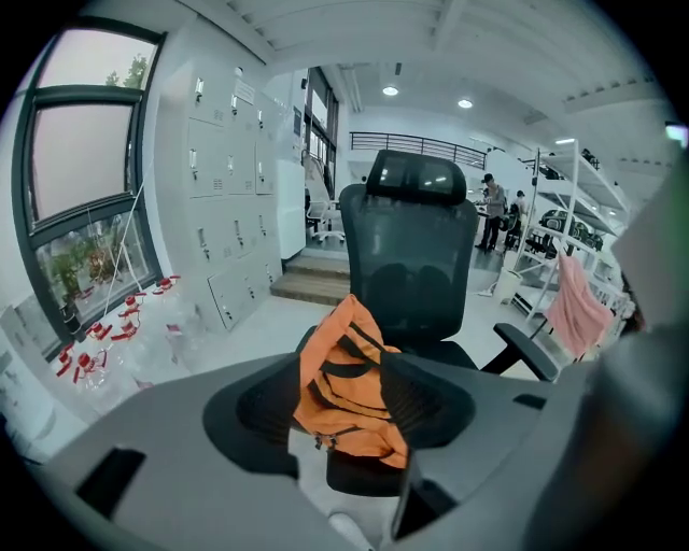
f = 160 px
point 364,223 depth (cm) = 52.9
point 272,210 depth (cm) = 136.2
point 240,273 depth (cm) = 109.2
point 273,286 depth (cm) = 151.4
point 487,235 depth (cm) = 249.2
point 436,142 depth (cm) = 366.7
